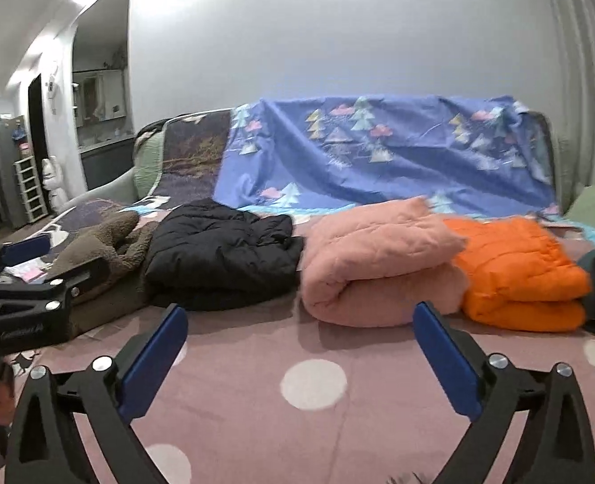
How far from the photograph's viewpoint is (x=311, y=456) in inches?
7.50

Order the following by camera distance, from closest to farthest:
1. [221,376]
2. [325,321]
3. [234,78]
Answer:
[221,376], [325,321], [234,78]

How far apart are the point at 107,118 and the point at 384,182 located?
3631 mm

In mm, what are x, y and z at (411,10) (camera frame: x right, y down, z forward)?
(528, -1069, 849)

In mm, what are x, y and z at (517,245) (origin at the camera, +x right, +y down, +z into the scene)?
(334, 10, 318)

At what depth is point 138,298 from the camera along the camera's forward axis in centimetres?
38.8

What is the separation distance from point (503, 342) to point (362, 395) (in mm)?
193

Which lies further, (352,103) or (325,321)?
(352,103)

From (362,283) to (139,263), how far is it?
338mm

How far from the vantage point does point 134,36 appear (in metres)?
1.286

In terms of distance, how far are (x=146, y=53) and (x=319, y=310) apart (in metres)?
1.983

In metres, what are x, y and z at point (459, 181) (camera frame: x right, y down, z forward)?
(0.610, -0.222, 0.882)

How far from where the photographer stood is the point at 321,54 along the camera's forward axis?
1062mm

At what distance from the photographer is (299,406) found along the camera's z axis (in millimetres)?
243

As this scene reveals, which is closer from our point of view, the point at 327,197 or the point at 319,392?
the point at 319,392

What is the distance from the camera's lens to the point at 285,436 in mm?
212

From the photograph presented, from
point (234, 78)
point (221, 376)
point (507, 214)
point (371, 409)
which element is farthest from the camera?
point (234, 78)

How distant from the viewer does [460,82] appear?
92.5 cm

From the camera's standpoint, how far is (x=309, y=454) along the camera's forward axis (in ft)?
0.630

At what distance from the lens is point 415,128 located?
924 mm

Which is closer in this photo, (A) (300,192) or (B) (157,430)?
(B) (157,430)

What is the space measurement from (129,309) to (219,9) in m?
1.593

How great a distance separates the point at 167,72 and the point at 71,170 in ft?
6.453
